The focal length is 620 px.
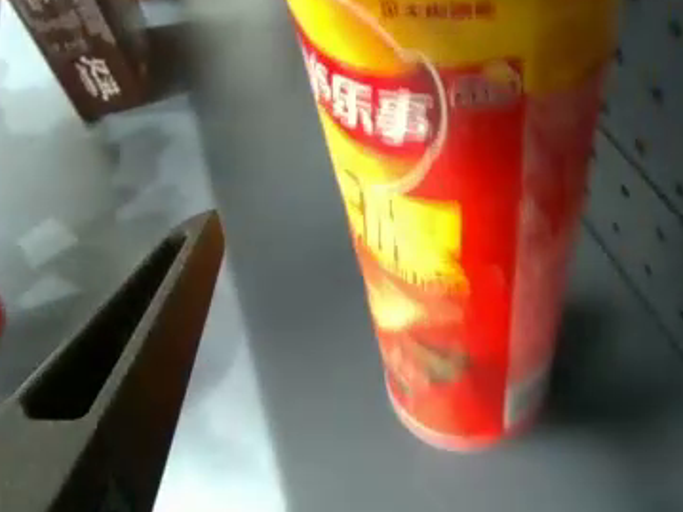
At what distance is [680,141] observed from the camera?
21.0 cm

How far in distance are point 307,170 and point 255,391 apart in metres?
0.142

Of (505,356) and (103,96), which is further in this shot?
(103,96)

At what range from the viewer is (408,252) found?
15.6 centimetres

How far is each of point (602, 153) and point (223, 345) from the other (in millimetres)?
196

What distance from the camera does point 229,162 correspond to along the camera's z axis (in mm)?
382

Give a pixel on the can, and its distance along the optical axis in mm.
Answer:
[453,195], 136 mm

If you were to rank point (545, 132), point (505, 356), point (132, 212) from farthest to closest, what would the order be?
point (132, 212) > point (505, 356) > point (545, 132)

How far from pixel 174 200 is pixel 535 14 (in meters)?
0.296

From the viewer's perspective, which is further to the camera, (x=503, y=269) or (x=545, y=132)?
(x=503, y=269)

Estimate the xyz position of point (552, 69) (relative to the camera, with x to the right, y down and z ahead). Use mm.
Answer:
(40, -35, 113)

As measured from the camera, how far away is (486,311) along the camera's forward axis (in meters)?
0.169

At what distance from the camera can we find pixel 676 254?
0.763ft

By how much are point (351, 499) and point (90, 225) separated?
8.65 inches

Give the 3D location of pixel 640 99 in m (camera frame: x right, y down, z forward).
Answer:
(0.117, -0.061, 0.228)

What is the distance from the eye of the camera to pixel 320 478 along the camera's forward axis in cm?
25.1

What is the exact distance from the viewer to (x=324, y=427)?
0.265 m

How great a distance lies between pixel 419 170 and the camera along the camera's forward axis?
0.433 ft
